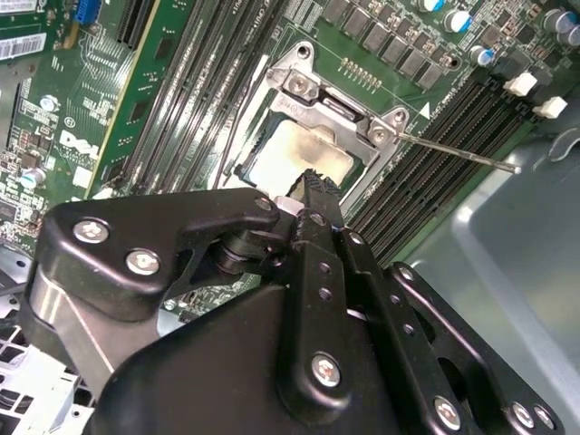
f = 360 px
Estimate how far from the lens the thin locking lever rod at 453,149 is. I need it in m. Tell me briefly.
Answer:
Around 0.185 m.
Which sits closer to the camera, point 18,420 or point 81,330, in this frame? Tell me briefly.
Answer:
Looks like point 81,330.
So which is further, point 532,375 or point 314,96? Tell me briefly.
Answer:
That would be point 314,96.
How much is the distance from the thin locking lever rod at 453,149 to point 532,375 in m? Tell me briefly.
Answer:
They're about 0.107 m apart.
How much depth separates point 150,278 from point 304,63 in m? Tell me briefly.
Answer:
Point 304,63 is 0.094 m farther back.
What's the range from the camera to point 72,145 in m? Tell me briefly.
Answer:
Roughly 0.184 m.
